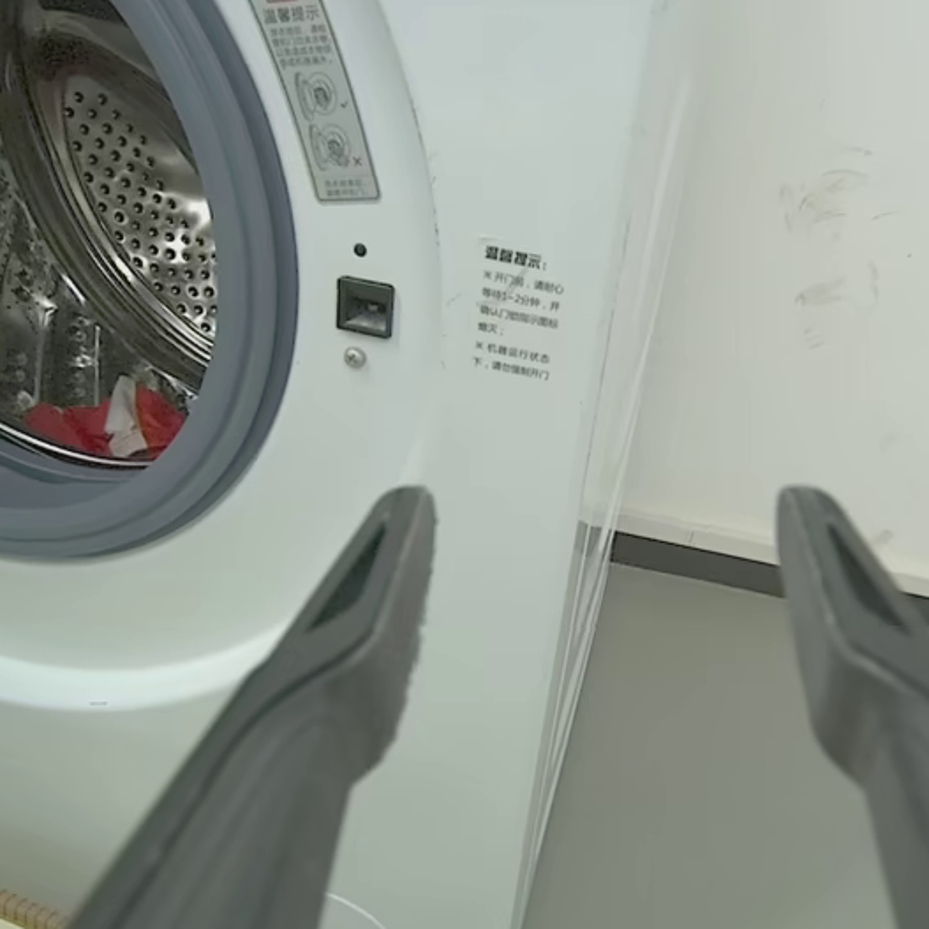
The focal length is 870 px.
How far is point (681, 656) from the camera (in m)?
0.942
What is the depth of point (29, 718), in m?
0.462
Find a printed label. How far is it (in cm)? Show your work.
Location: (520, 293)
Opposite edges: (510, 376), (528, 251)
Apparent span = √((528 - 510)² + (376 - 251)²) = 126 px
Actual span ≈ 4.7 cm
Depth = focal length × actual span / apparent span = 870 × 4.7 / 126 = 32.5 cm
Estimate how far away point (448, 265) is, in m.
0.311
